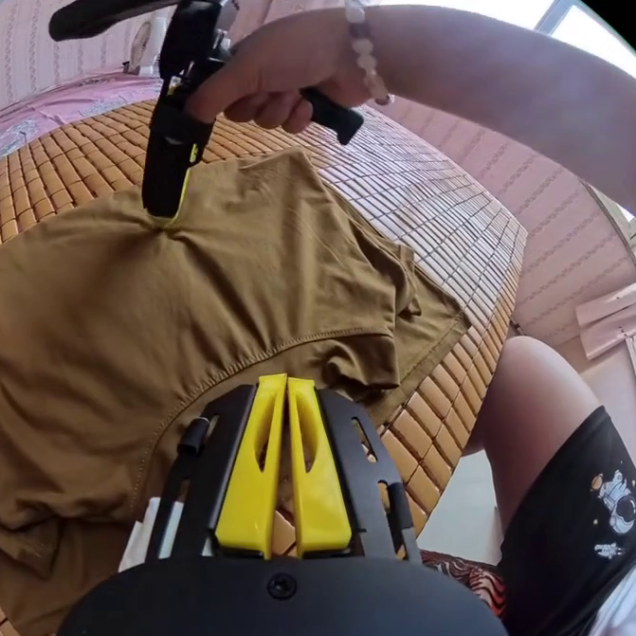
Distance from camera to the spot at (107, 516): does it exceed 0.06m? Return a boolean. True
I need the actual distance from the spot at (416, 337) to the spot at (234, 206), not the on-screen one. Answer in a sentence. Taking depth into account, the spot at (416, 337) and the spot at (234, 206) are 0.233m apart.
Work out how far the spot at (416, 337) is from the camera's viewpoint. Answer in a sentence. The spot at (416, 337) has a depth from the camera of 0.255m.
